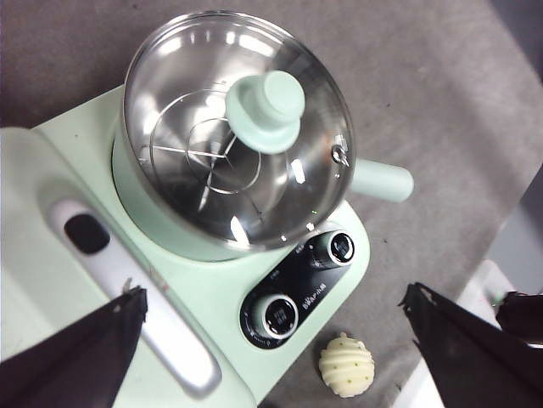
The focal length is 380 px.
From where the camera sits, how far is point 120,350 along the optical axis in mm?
106

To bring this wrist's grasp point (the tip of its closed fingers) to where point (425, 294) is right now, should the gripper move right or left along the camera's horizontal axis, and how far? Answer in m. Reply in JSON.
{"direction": "right", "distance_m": 0.041}

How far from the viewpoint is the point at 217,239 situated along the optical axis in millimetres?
221

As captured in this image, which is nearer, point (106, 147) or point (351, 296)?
point (106, 147)

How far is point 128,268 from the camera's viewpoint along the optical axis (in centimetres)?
21.1

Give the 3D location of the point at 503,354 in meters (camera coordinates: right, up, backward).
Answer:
(0.046, -0.031, -0.080)

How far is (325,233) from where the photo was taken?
0.35m

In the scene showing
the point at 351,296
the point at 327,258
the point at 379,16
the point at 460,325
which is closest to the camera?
the point at 460,325

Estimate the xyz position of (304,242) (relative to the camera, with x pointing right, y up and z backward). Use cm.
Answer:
(2.4, -3.4, -34.4)

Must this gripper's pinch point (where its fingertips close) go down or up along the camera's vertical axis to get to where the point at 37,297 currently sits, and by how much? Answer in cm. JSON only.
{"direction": "down", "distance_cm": 2.4}

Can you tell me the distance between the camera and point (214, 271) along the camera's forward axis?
11.90 inches

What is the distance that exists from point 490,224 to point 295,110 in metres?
0.46

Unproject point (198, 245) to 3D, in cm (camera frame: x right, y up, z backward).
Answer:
(-5.0, -2.6, -24.4)

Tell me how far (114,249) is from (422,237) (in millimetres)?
393

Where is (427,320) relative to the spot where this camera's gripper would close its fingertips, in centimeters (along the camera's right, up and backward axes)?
(4.0, -0.3, 1.6)

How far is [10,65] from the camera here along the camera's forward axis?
1.060ft

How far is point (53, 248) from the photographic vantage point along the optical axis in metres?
0.23

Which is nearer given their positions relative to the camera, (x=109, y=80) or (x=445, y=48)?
(x=109, y=80)

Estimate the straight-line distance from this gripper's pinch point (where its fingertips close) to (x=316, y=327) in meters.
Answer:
0.23

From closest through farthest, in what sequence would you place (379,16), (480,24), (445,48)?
(379,16), (445,48), (480,24)

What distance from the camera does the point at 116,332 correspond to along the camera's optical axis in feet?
0.34

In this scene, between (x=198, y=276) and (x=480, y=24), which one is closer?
(x=198, y=276)

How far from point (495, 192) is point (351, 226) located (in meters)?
0.33

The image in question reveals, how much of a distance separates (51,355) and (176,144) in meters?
0.17

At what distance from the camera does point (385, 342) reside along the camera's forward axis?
429 mm

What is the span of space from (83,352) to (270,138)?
15.6cm

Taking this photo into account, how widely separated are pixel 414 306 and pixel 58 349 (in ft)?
0.31
